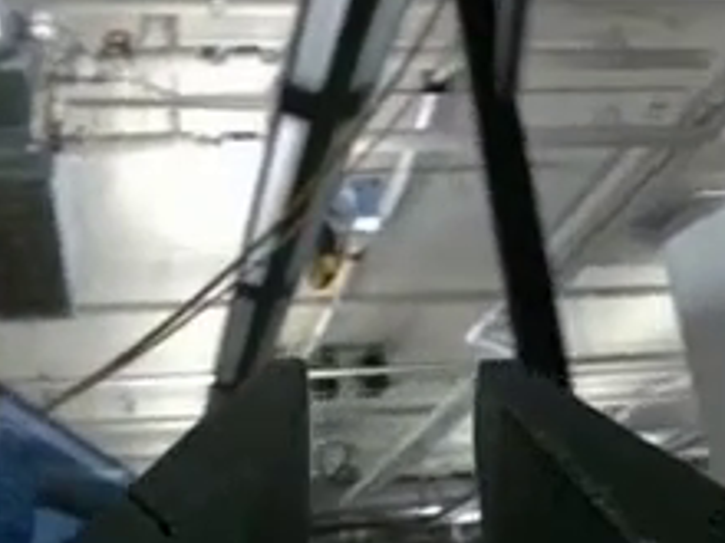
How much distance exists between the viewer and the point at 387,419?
5.488 meters

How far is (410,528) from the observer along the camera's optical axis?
544.2cm

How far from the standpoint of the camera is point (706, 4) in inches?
131.69

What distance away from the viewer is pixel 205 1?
114.40 inches

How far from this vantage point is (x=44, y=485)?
47.34 inches

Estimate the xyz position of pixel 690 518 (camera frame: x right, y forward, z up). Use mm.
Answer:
(22, 74, -17)

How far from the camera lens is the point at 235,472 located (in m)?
0.078

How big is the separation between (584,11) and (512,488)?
3391mm

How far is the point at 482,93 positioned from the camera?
99.1 cm

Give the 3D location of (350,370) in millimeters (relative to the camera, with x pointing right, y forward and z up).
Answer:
(-67, 5192, -471)

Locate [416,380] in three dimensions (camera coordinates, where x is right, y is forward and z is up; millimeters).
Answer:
(260, 5431, -540)

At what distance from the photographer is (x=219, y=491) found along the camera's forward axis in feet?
0.246

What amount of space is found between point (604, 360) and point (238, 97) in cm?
269.5

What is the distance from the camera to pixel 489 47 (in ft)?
3.286
